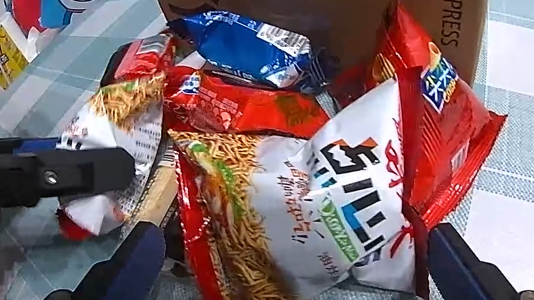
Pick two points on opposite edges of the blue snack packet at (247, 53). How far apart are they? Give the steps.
Actual size ≈ 3.2 cm
Edge pixels: (239, 78), (258, 21)
Size in the image = √((258 − 239)² + (78 − 21)²) = 60 px
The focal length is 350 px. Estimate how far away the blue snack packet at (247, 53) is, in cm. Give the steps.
Distance from the camera = focal length × actual size ÷ size in the image = 350 × 3.2 ÷ 60 = 18.7 cm
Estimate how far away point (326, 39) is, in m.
0.20
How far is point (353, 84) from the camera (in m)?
0.21
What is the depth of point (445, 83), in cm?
14.6
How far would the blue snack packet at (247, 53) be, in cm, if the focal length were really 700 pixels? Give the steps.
Distance from the camera = focal length × actual size ÷ size in the image = 700 × 3.2 ÷ 60 = 37.3 cm
